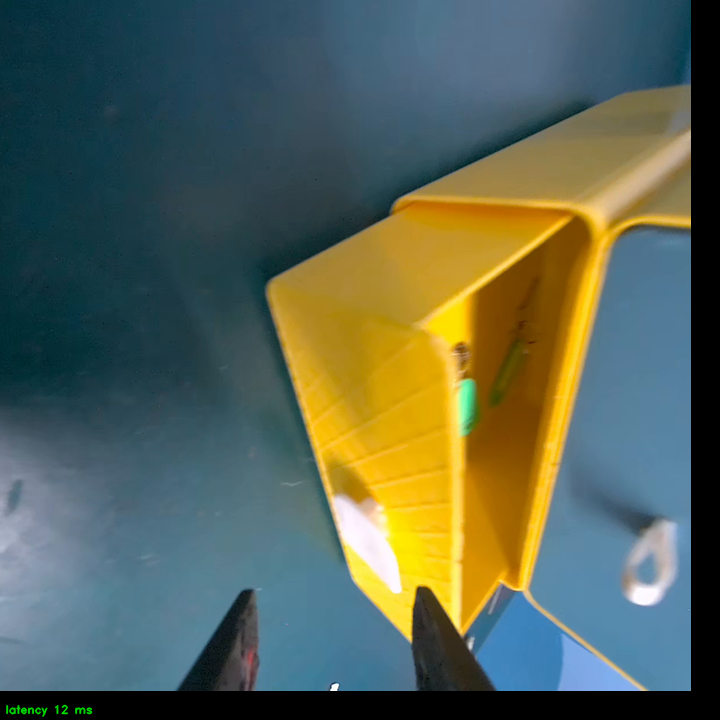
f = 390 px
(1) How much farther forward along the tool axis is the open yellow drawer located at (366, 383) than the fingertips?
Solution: The fingertips would come level with the open yellow drawer located at (366, 383) after a forward move of 2.9 centimetres.
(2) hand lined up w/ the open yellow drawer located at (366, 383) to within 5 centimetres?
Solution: Yes
